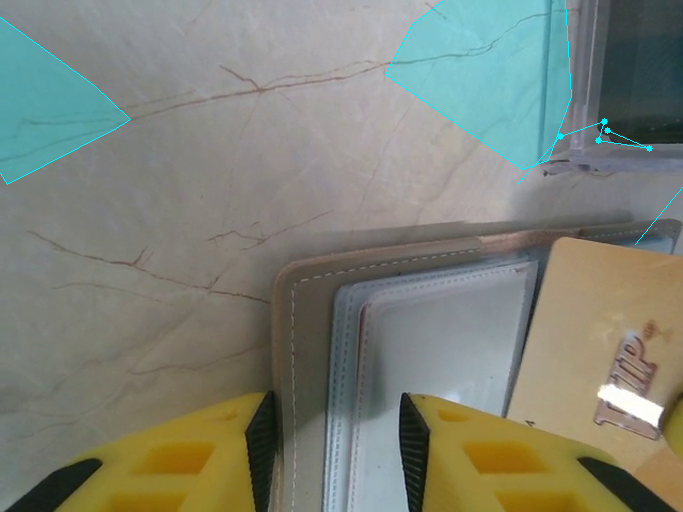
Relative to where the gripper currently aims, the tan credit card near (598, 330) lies 7 cm right and 1 cm up.
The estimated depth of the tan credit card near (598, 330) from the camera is 11 cm.
